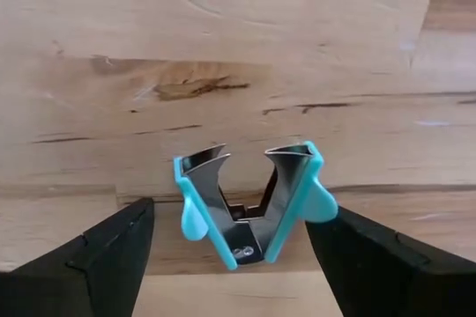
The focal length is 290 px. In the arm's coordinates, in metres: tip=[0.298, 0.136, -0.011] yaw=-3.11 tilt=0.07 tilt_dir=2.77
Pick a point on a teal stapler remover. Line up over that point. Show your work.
Teal stapler remover: pixel (250, 211)
Going straight down, the gripper lands at: (233, 206)
Gap right in the picture ≈ 0.007 m
Gap up in the picture ≈ -0.003 m
Picture right, in the arm's axes = (cos(yaw), sin(yaw)) = (cos(-3.11), sin(-3.11)) = (-1.000, -0.032)
Picture up, in the arm's axes = (-sin(yaw), cos(yaw)) = (0.032, -1.000)
Move = gap right · picture right + gap up · picture up = 0.007 · (-1.000, -0.032) + (-0.003) · (0.032, -1.000) = (-0.007, 0.003) m
Target = tip + move = (0.298, 0.136) + (-0.007, 0.003) = (0.291, 0.139) m
Distance to move = √((-0.007)² + 0.003²) = 0.008 m
Lined up already (within 0.02 m)? 0.008 < 0.02, so yes
